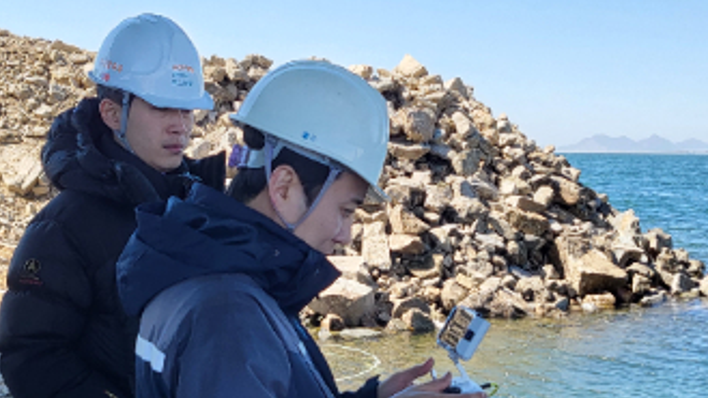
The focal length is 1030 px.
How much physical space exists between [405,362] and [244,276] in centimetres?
982

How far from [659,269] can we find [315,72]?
1750 cm

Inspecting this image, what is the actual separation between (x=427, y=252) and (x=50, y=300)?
13046mm

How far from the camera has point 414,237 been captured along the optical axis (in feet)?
49.4

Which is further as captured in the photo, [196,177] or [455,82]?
[455,82]

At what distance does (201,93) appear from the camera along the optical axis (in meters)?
2.90

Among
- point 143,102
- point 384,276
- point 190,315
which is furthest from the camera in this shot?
point 384,276

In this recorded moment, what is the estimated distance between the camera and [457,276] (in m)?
15.0

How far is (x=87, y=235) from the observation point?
2.41 m

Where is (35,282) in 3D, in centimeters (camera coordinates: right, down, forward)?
(-74, 20, 237)

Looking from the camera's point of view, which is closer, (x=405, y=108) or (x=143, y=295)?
(x=143, y=295)

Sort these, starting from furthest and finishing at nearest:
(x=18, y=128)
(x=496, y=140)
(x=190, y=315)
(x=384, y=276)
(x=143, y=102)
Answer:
(x=496, y=140)
(x=18, y=128)
(x=384, y=276)
(x=143, y=102)
(x=190, y=315)

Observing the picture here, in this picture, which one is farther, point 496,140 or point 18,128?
point 496,140

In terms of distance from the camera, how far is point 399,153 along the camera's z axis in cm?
1807

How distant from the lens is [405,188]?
1669cm

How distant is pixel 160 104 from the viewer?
268cm

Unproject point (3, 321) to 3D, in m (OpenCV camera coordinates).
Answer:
(-0.84, 0.29, 2.42)

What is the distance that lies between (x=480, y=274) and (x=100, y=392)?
42.6 feet

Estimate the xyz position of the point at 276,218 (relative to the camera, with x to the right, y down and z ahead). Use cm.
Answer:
(-13, 3, 173)

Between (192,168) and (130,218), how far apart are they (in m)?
0.31

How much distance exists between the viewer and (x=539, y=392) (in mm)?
10555

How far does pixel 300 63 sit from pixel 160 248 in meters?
0.43

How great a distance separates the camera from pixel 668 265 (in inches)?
739
